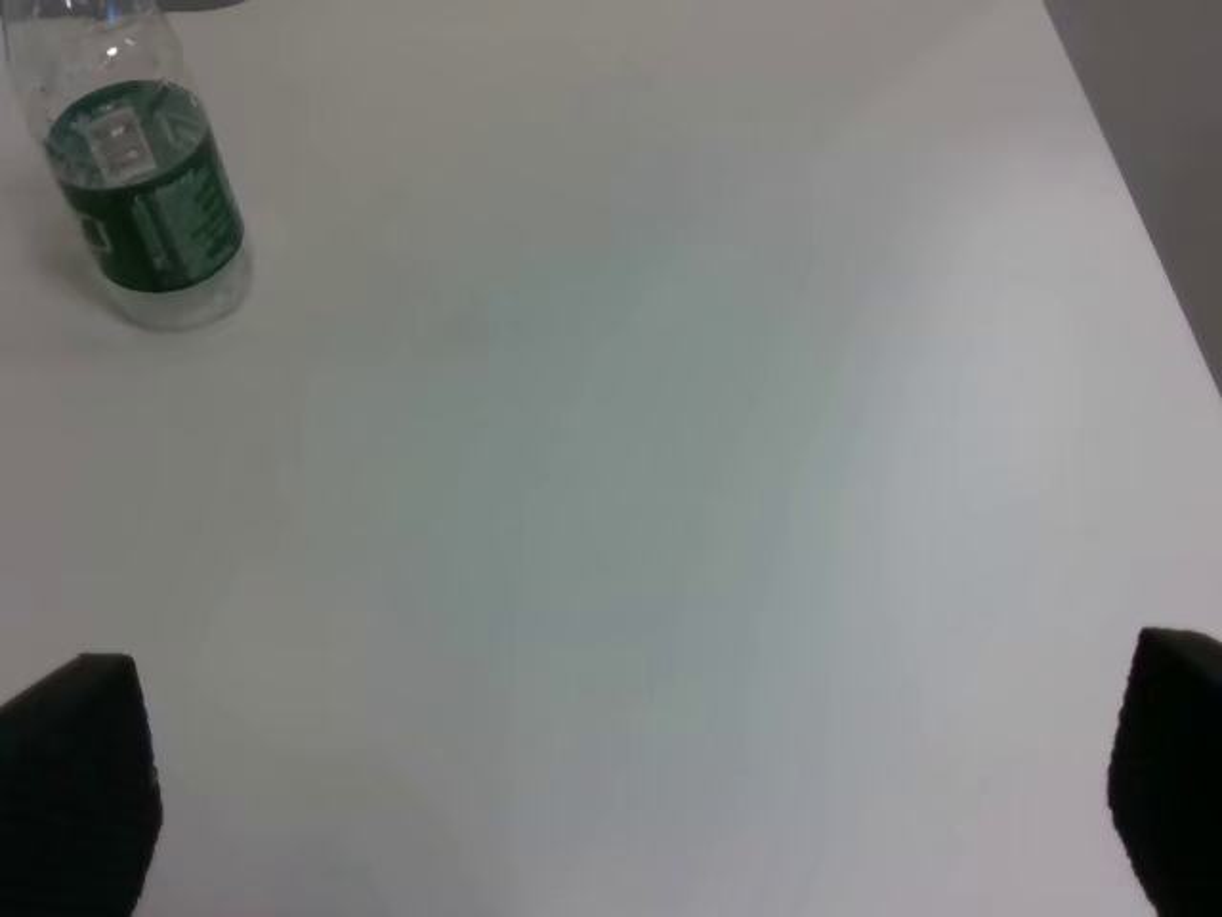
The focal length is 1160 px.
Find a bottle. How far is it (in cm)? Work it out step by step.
Location: (117, 115)
Opposite edges: (55, 180), (209, 123)
Size in pixels = sqrt((209 - 55)^2 + (180 - 123)^2) = 164 px
Physical size: about 5.2 cm
Distance = focal length * physical size / size in pixels = 1160 * 5.2 / 164 = 36.8 cm
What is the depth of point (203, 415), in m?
0.42
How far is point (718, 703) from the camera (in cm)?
36.7
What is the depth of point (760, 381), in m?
0.46
